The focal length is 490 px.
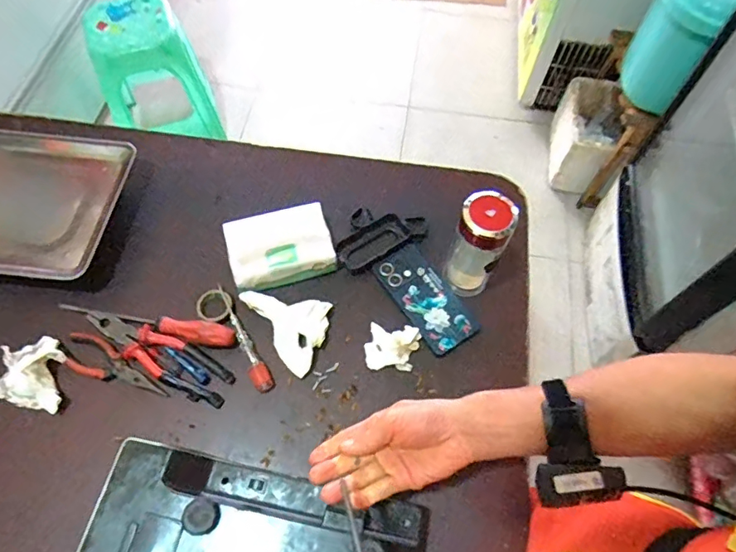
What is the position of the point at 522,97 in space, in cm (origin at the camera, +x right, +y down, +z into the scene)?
(57.1, -66.0, 182.3)

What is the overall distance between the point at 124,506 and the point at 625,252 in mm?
1265

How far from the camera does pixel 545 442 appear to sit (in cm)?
43.7

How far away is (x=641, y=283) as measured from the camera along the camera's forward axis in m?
1.273

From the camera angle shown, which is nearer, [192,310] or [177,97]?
[192,310]

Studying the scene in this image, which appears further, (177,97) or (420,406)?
(177,97)

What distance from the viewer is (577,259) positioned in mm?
1600

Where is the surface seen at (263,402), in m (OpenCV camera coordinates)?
(-0.132, 0.160, 0.626)

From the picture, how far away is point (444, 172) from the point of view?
812 mm

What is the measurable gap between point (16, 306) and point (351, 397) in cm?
48.4

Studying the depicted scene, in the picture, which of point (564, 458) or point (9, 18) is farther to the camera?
point (9, 18)

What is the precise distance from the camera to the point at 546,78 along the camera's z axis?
172.0 centimetres

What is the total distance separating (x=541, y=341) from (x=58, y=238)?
46.92 inches

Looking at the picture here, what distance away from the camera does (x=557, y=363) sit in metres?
1.387

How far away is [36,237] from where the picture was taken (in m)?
0.706

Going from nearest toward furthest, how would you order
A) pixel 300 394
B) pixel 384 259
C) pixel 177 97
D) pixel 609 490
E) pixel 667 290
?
pixel 609 490 → pixel 300 394 → pixel 384 259 → pixel 667 290 → pixel 177 97

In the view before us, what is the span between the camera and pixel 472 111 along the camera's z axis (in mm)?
1864

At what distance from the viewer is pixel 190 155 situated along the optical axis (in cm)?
79.7

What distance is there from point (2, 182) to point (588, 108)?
5.438 feet

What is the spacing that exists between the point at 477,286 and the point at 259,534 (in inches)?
15.76

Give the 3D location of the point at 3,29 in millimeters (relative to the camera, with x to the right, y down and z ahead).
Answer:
(-1417, -959, 1920)

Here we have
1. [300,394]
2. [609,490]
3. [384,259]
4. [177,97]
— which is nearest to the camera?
[609,490]

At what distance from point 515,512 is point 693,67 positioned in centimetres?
138.6
